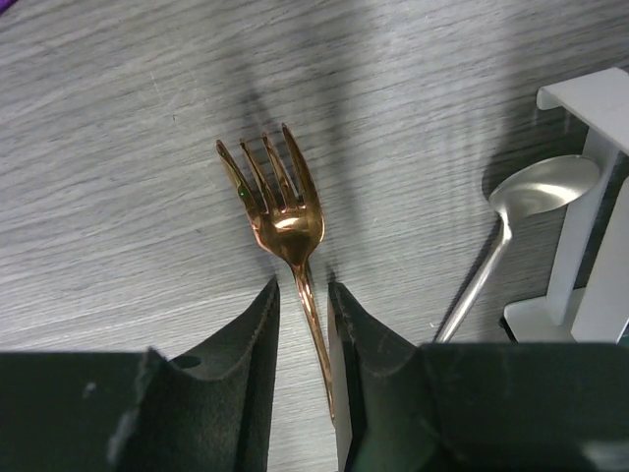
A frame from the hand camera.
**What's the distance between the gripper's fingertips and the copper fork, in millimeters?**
33 millimeters

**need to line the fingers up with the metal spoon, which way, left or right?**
right

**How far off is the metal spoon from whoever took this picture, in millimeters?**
112 millimeters

